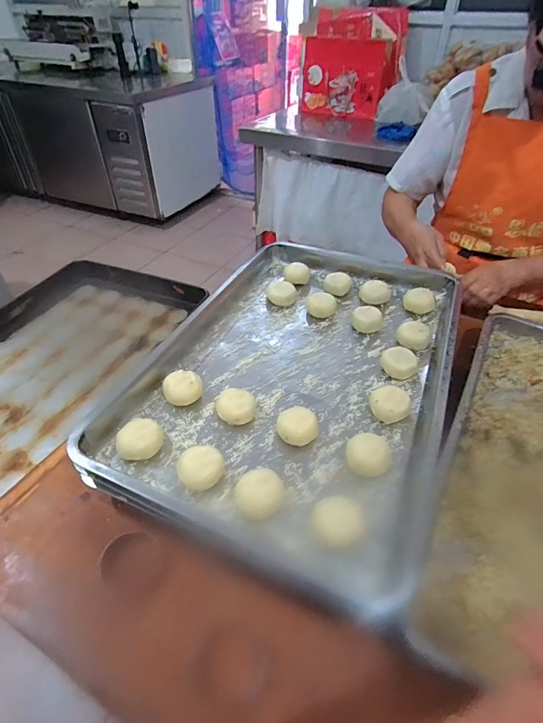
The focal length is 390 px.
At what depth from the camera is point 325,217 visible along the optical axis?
6.965ft

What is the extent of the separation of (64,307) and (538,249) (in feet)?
3.635

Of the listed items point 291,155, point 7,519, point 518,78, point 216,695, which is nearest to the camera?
point 216,695

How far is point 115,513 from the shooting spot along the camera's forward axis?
1.594ft

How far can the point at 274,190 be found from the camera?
7.183ft

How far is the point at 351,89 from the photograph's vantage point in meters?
2.083

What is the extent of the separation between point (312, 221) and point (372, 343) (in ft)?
5.658

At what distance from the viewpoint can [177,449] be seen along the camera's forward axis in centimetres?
48.7

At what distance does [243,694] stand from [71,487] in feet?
1.036

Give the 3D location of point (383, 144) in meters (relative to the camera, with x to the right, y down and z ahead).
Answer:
(0.626, -1.214, 2.178)

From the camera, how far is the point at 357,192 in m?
1.904

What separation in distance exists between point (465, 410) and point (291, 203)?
1902mm

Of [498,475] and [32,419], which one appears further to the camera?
[32,419]

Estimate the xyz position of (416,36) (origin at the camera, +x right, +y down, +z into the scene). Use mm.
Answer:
(810, -1826, 2185)

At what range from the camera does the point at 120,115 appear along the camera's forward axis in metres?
2.309

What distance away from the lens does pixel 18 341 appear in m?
0.875

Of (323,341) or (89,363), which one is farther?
(89,363)

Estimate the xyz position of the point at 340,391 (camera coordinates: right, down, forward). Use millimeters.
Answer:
(100, 44, 570)

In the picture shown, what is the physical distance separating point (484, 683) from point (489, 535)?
0.519 feet

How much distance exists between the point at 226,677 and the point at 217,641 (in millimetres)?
31

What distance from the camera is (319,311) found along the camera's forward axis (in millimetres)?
695

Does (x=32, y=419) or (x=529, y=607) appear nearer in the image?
(x=529, y=607)

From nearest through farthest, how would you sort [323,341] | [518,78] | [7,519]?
[7,519] < [323,341] < [518,78]
